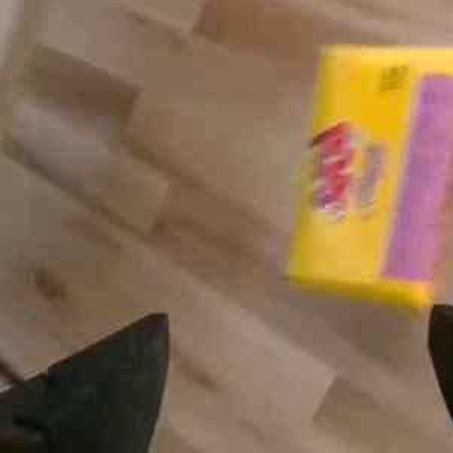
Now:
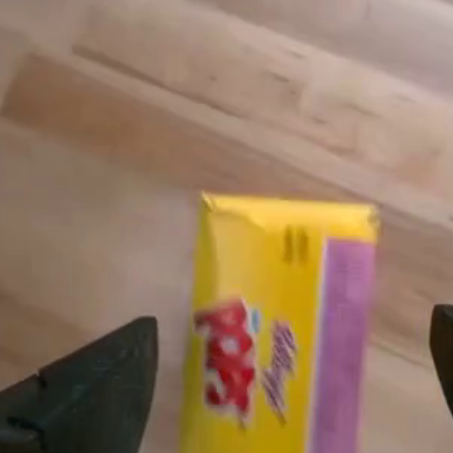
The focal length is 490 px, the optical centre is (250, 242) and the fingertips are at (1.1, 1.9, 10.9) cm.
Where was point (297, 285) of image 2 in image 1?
[389, 110]
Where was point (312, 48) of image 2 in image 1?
out of view
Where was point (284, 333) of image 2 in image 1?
[376, 149]
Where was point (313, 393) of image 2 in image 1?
[396, 195]
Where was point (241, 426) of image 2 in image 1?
[337, 225]
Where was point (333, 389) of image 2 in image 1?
[414, 193]
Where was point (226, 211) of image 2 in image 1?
[342, 56]
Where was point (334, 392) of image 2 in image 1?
[415, 195]
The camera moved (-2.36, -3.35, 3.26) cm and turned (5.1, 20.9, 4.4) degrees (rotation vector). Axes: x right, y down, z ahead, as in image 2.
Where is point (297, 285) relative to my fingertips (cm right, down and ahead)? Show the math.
Same point in image 1: (389, 110)
Lens distortion: small
Without the rotation = (389, 110) rotated by (-5.1, -20.9, -4.4) degrees = (197, 156)
Disparity in y = 156 - 285 = -129 px
Pixels from centre = 156 - 242 = -86 px
Depth = (focal length * move down - pixels from centre * move ahead) / disparity = (490 * (-3.35) - (-86) * 3.26) / (-129) = (-1641.5 - (-280.36)) / (-129) = -1361.14 / (-129) = 10.6 cm
Right of the camera = (x - centre x) * depth / focal length = (297 - 250) * 10.6 / 490 = 1.0 cm
Down from the camera = (y - centre y) * depth / focal length = (285 - 242) * 10.6 / 490 = 0.9 cm
Offset = (right, down, depth) - fingertips = (1.0, 0.9, 10.6) - (1.1, 1.9, 10.9) = (-0.1, -1.0, -0.3) cm
If I closed now, would that point be between the fingertips? maybe
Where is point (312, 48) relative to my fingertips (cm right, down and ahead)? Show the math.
Same point in image 1: out of view, so can't triangulate
Estimated depth ≈ 23.9 cm
Right of the camera = (x - centre x) * depth / focal length = (312 - 250) * 23.9 / 490 = 3.0 cm
Down from the camera = (y - centre y) * depth / focal length = (48 - 242) * 23.9 / 490 = -9.5 cm
Offset = (right, down, depth) - fingertips = (3.0, -9.5, 23.9) - (1.1, 1.9, 10.9) = (1.9, -11.4, 13.0) cm
If I closed now, would that point be between the fingertips? no
